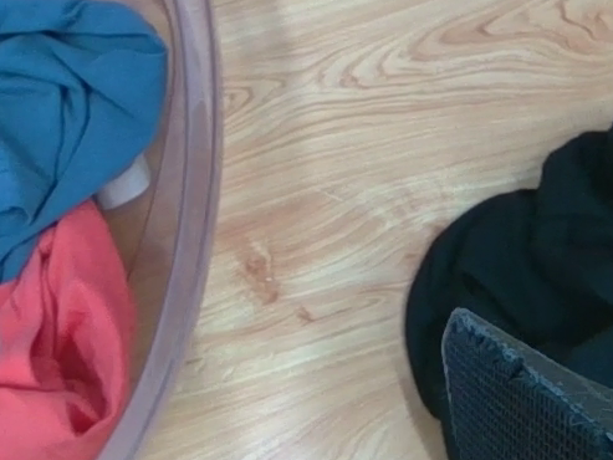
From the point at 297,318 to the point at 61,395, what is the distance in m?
0.137

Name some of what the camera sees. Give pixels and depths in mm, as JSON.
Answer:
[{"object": "translucent tub", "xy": [192, 143], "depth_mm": 308}, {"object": "red cloth", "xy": [51, 349], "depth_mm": 344}]

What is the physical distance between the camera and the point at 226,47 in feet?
1.472

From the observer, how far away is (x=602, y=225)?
1.152ft

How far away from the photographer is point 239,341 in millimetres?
409

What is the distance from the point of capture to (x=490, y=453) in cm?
12.6

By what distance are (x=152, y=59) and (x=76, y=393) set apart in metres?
0.157

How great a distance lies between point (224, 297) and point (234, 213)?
0.045m

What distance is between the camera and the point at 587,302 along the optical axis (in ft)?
1.117

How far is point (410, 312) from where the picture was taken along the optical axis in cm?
39.6

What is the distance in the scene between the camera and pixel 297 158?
1.406 feet

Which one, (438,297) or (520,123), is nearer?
(438,297)

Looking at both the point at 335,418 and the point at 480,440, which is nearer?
the point at 480,440

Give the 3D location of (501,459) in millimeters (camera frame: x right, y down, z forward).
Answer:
(28, 33, 121)

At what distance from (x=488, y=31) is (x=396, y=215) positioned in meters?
0.109

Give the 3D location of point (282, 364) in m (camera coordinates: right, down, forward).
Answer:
(-0.013, 0.067, 0.404)

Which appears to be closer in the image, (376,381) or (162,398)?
(162,398)

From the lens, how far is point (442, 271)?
390 mm
